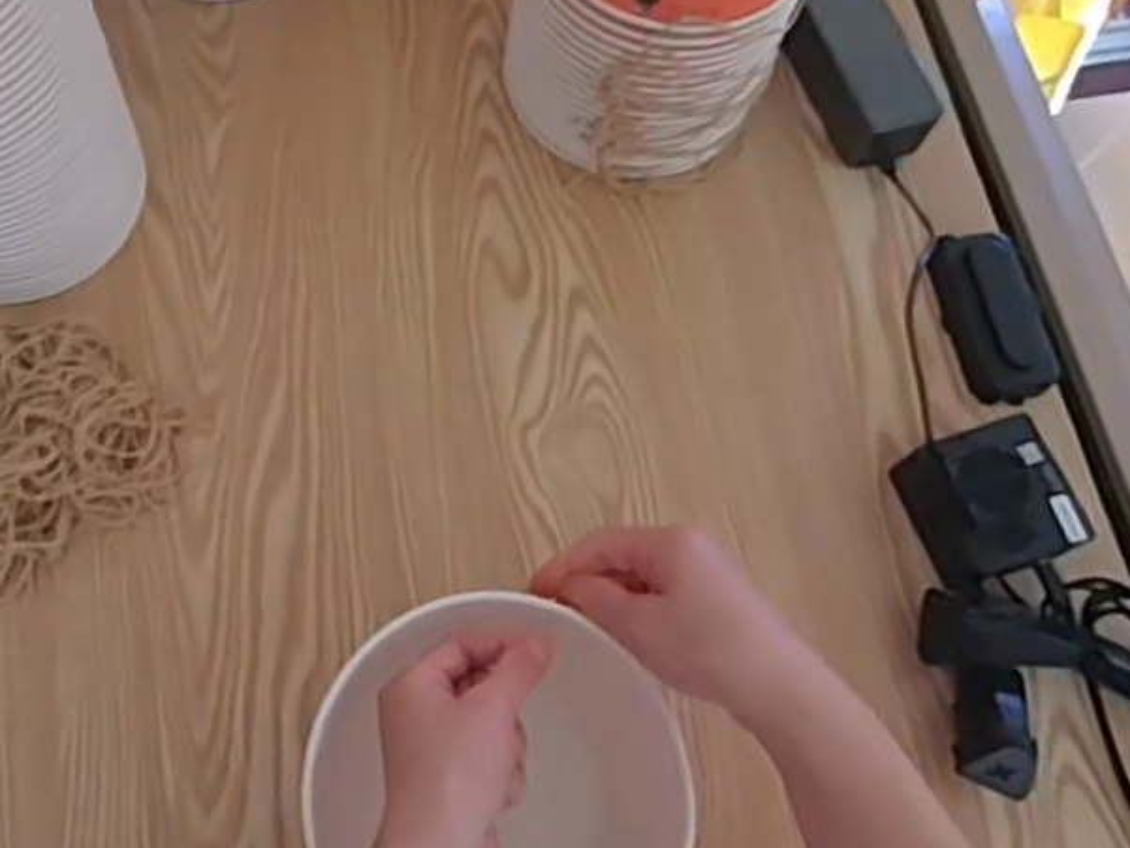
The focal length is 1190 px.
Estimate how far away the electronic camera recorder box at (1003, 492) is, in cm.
65.4
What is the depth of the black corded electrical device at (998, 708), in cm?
61.6
